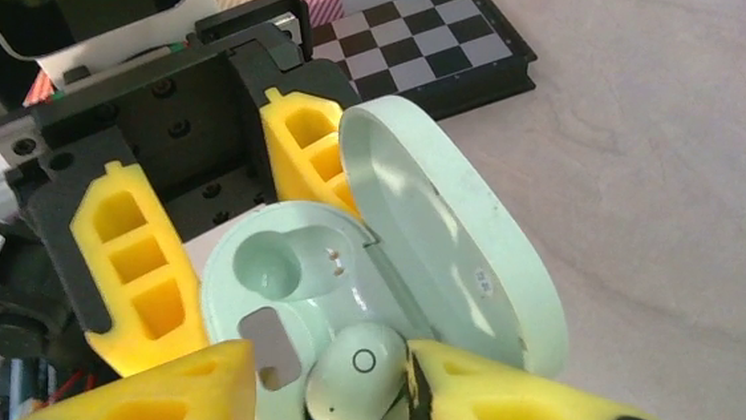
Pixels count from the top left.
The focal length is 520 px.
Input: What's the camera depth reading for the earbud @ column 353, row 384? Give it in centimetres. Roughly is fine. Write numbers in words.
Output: nine centimetres
